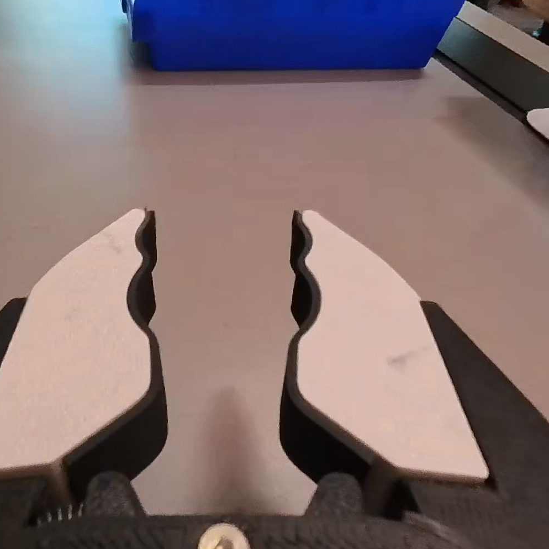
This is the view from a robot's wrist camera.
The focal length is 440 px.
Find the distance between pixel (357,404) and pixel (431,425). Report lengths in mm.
11 mm

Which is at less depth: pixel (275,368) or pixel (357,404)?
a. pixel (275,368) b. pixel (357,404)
b. pixel (357,404)

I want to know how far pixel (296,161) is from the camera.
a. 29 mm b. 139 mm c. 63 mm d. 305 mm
d. 305 mm

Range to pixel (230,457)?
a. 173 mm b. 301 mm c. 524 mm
a. 173 mm

